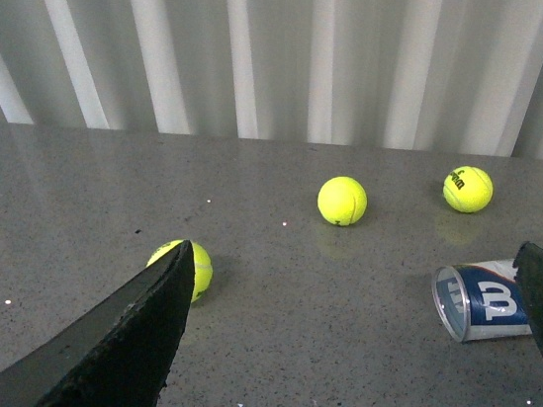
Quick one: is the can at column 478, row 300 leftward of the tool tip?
No.
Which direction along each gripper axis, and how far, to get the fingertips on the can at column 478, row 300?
Right 0.145 m, down 0.220 m and forward 0.185 m.
